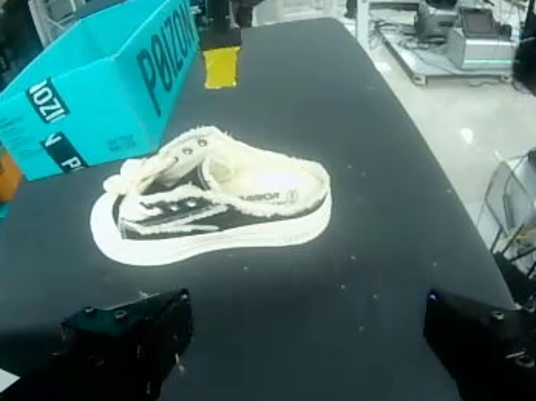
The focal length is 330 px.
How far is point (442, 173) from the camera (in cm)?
36.6
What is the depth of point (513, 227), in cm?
93.0
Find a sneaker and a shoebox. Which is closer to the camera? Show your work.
Sneaker: at (237, 199), depth ≈ 25.7 cm
Shoebox: at (93, 102), depth ≈ 34.5 cm
Depths: 25.7 < 34.5
Closer to the camera: sneaker
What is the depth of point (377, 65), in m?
1.999
